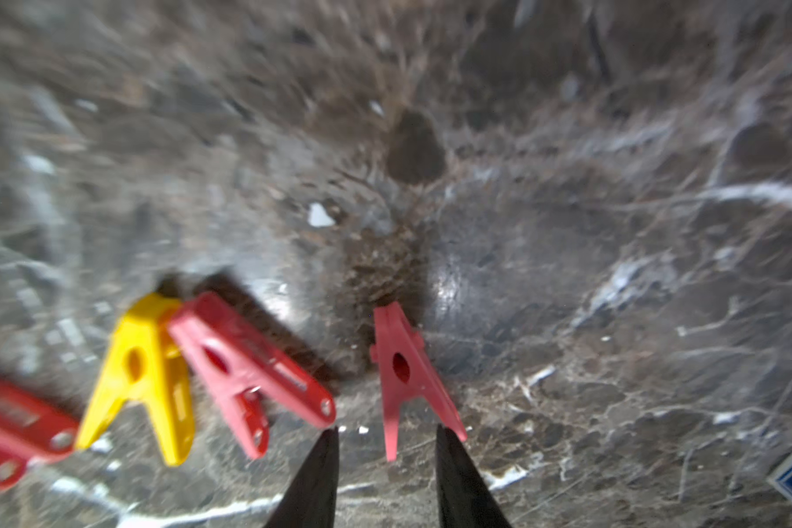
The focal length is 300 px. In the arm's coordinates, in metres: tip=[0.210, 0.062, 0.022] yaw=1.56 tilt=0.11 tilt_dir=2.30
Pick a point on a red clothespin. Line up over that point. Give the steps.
Red clothespin: pixel (401, 365)
Spot straight below the gripper: (385, 429)
Error right in the image ≈ 0.005 m
Error up in the image ≈ 0.022 m
Image right, in the arm's axes = (cos(yaw), sin(yaw)) = (cos(1.56), sin(1.56)) = (0.011, 1.000)
Image up, in the arm's axes = (-sin(yaw), cos(yaw)) = (-1.000, 0.011)
Move = error right · image right + error up · image up = 0.005 · (0.011, 1.000) + 0.022 · (-1.000, 0.011) = (-0.022, 0.005) m
Target = tip + move = (0.210, 0.062) + (-0.022, 0.005) = (0.188, 0.067) m
Distance to move = √((-0.022)² + 0.005²) = 0.023 m
Lined up before the move (within 0.02 m)? 0.023 ≥ 0.02, so no
